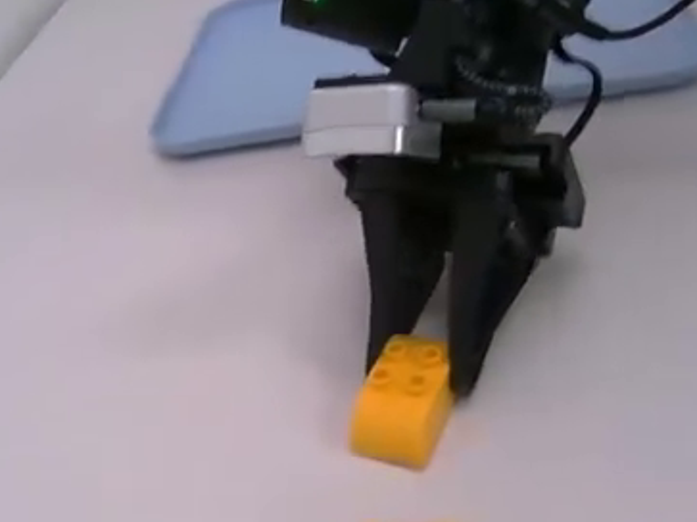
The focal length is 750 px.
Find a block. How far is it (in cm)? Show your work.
Location: (404, 402)
Edge pixels: (385, 460), (425, 340)
Span in pixels = sqrt((425 - 385)^2 + (460 - 340)^2) = 126 px
Real span ≈ 5.3 cm
Distance from the camera = focal length * real span / span in pixels = 750 * 5.3 / 126 = 31.5 cm
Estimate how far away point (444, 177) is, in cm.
29.9
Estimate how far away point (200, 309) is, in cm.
39.6
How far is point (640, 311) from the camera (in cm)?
33.5
